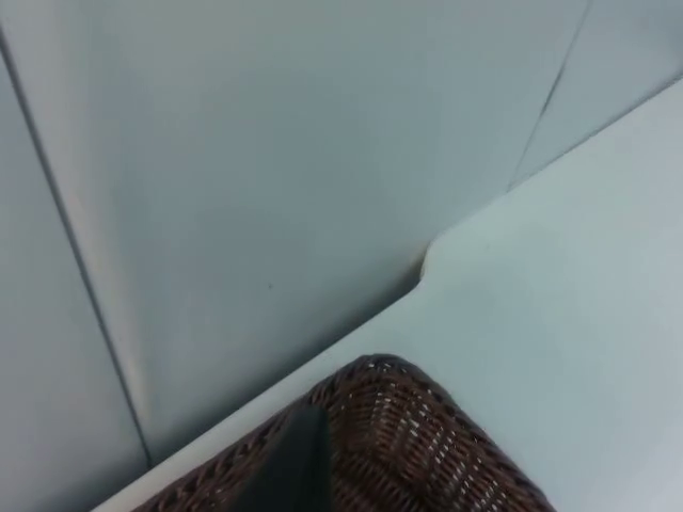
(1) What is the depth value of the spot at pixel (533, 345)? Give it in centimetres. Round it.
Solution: about 53 centimetres
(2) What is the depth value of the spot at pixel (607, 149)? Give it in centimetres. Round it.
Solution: about 68 centimetres
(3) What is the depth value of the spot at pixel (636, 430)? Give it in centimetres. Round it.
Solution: about 49 centimetres
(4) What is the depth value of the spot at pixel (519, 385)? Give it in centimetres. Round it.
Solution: about 50 centimetres
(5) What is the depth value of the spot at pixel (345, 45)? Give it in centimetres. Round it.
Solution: about 33 centimetres
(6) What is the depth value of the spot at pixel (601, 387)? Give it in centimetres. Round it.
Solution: about 51 centimetres
